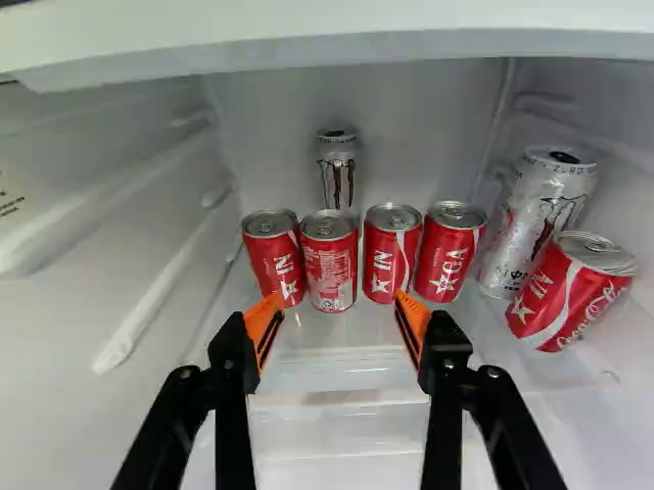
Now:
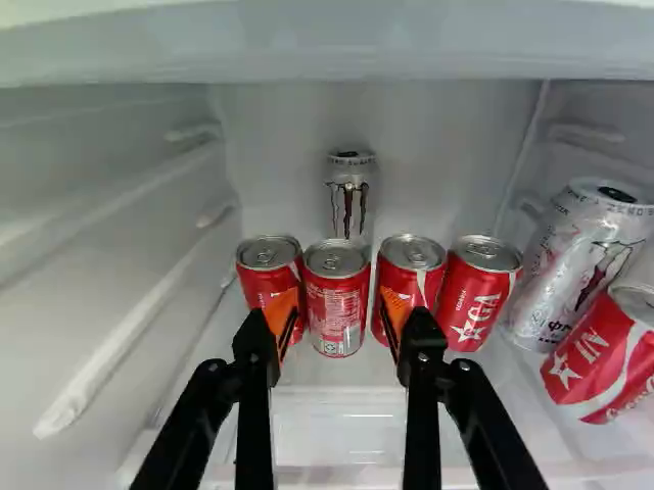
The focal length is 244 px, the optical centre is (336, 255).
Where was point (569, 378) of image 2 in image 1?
[525, 314]
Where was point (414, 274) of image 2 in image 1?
[394, 234]
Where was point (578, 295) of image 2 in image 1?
[533, 246]
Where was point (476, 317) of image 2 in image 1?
[450, 271]
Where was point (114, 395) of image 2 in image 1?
[151, 345]
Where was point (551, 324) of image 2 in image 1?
[513, 273]
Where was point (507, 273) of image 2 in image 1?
[471, 229]
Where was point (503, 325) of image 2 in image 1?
[475, 278]
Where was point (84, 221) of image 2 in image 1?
[115, 199]
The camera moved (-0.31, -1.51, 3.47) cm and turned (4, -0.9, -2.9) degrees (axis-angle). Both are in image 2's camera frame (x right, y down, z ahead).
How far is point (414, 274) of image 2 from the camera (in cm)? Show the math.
In image 1: (394, 234)
Lens distortion: small
Corrected for the turn = (394, 234) rotated by (-4, 0.9, 2.9) degrees = (398, 254)
Parallax in y = 254 - 274 = -20 px
Pixels from centre = 254 - 255 = -1 px
Depth = (focal length × move down - pixels from centre × move ahead) / parallax = (244 × (-1.51) - (-1) × 3.47) / (-20) = (-368.44 - (-3.47)) / (-20) = -364.97 / (-20) = 18.2 cm
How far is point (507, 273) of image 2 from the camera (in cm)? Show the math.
In image 1: (471, 229)
Lens distortion: small
Corrected for the turn = (471, 229) rotated by (-4, 0.9, 2.9) degrees = (476, 253)
Parallax in x = 476 - 507 = -31 px
Pixels from centre = 476 - 336 = 140 px
Depth = (focal length × move right - pixels from centre × move ahead) / parallax = (244 × (-0.31) - 140 × 3.47) / (-31) = (-75.64 - 485.8) / (-31) = -561.44 / (-31) = 18.1 cm
